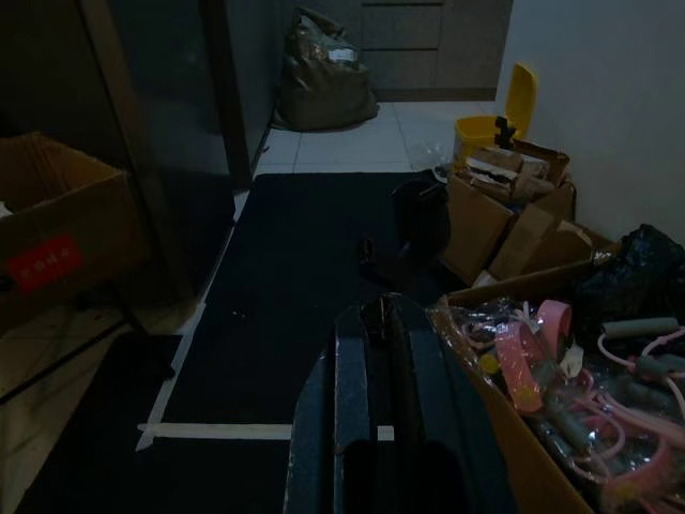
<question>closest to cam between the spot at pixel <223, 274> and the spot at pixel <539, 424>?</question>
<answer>The spot at pixel <539, 424></answer>
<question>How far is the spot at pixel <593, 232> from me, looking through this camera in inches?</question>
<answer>43.3 in</answer>
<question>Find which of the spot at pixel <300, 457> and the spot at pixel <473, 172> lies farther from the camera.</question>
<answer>The spot at pixel <473, 172></answer>
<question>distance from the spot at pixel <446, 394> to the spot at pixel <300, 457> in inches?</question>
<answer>1.0 in</answer>
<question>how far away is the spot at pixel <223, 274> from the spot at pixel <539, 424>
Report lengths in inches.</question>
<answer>41.4 in</answer>
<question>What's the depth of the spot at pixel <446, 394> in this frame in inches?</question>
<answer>2.9 in</answer>
